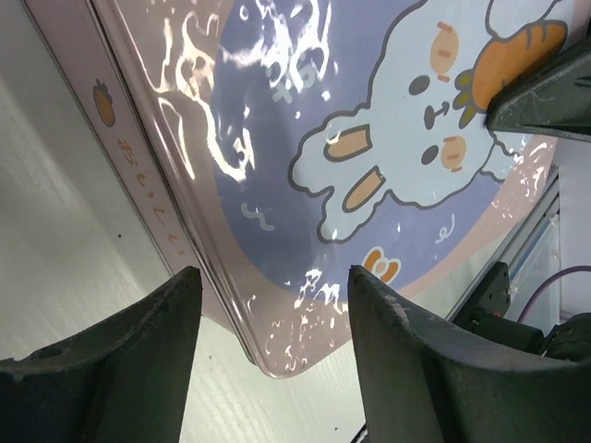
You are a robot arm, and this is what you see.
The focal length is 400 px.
* **measured distance the surface at 404,385 to the surface at 402,151:** 0.098 metres.
* **measured distance the surface at 247,281 to the surface at 142,195:** 0.053 metres.
* **measured distance the surface at 295,400 to the surface at 547,60:** 0.237 metres.
* **the surface at 402,151 range from camera:** 0.157 metres.
* **the surface at 295,400 z distance from camera:** 0.266 metres.
* **the surface at 404,385 range from camera:** 0.083 metres.
* **closest to lens, the surface at 547,60 or the surface at 142,195:** The surface at 142,195.
* **the surface at 247,281 z-depth:** 0.138 metres.
